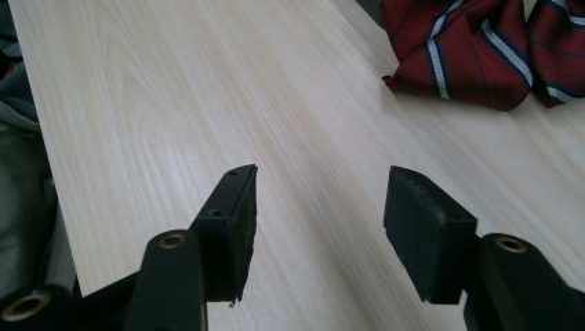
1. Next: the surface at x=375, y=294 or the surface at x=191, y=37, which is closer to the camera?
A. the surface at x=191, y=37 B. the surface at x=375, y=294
B.
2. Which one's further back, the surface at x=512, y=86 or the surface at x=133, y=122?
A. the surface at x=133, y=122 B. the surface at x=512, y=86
A.
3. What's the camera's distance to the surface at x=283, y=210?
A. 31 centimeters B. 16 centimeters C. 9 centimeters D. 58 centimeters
B.
